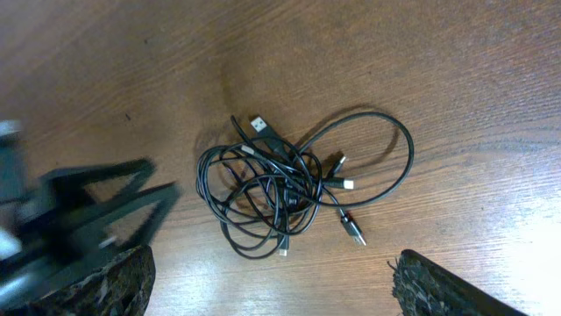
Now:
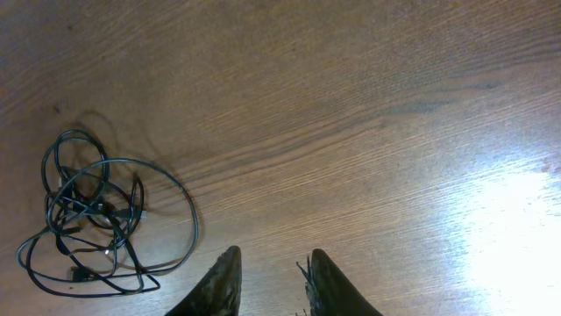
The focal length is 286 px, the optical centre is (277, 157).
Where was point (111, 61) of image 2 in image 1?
[180, 74]
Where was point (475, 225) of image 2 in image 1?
out of view
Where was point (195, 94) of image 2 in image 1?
[259, 112]
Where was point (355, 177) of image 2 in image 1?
[427, 216]
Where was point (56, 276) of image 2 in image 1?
hidden
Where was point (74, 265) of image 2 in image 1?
hidden
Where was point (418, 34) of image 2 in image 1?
[527, 61]
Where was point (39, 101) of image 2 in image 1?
[114, 108]
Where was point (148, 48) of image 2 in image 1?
[216, 63]
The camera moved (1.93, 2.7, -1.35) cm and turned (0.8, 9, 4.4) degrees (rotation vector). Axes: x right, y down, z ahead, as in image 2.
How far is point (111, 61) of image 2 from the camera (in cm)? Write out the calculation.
Match in image 1: (180, 74)
Lens distortion: small
Without the rotation = (180, 74) rotated by (-0.8, -9, -4.4) degrees = (121, 83)
Shift in y = 83 - 61 = 22 px
Pixels from centre = 83 - 157 = -74 px
Depth = (focal length * move down - pixels from centre * move ahead) / shift = (286 * 2.7 - (-74) * (-1.35)) / 22 = (772.2 - 99.9) / 22 = 672.3 / 22 = 30.6 cm
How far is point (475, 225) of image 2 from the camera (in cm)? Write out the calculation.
Match in image 1: out of view, so can't triangulate
Estimated depth ~ 26.8 cm
